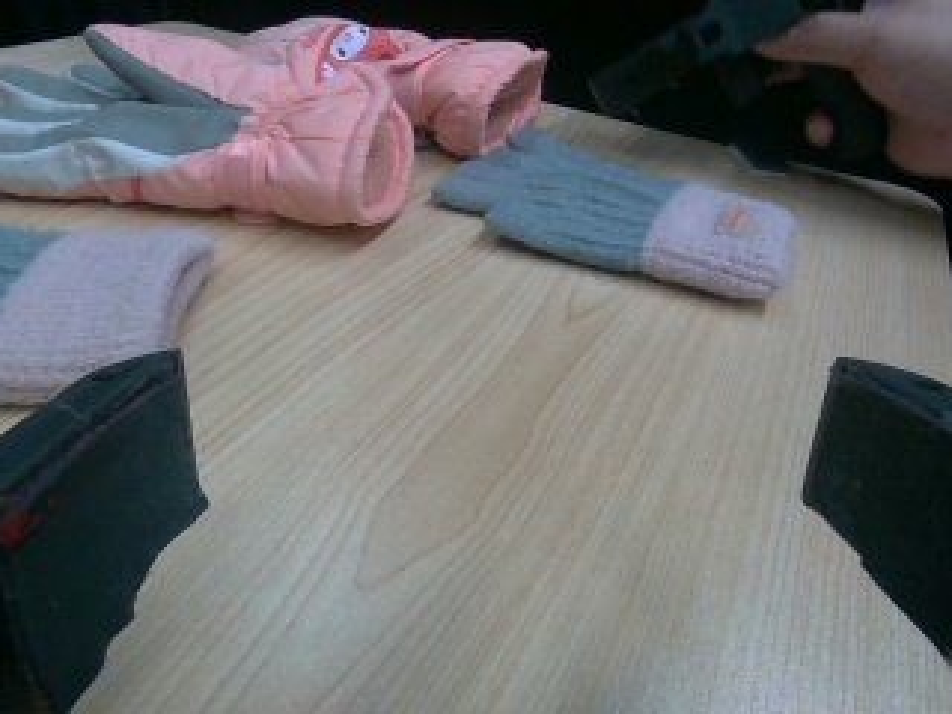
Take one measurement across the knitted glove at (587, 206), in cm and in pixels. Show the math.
Actual size ≈ 15.4 cm
Opposite edges: (461, 166), (787, 269)
Size in the image = √((787 − 461)² + (269 − 166)²) = 342 px
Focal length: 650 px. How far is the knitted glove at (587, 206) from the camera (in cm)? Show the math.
Depth = focal length × actual size / size in the image = 650 × 15.4 / 342 = 29.3 cm
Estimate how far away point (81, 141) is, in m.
0.256
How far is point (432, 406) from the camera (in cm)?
18.9
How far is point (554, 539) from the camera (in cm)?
15.3
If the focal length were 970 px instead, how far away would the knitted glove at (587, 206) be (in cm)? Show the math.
Depth = focal length × actual size / size in the image = 970 × 15.4 / 342 = 43.7 cm
